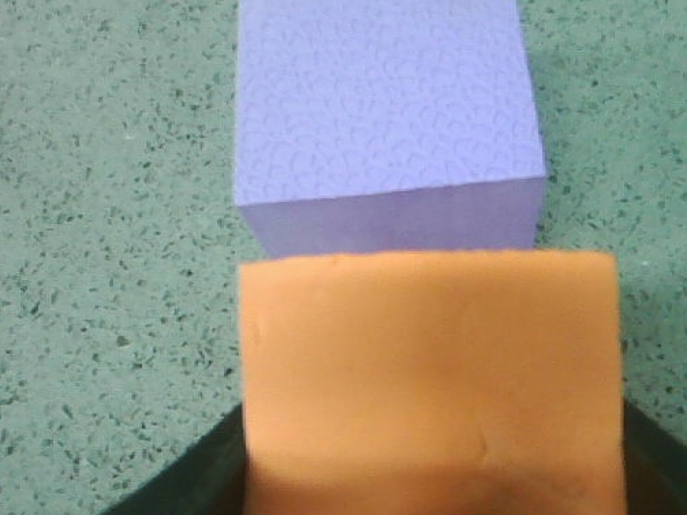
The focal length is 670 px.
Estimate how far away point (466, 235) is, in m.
0.145
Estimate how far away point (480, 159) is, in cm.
12.8
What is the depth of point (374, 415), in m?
0.094
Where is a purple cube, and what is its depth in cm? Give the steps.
Pixel: (387, 137)
Edges: (236, 122), (537, 122)
Span in pixels = 537 - 236 = 301 px
Actual span: about 6.0 cm
Depth = focal length * actual span / span in pixels = 670 * 6.0 / 301 = 13.4 cm
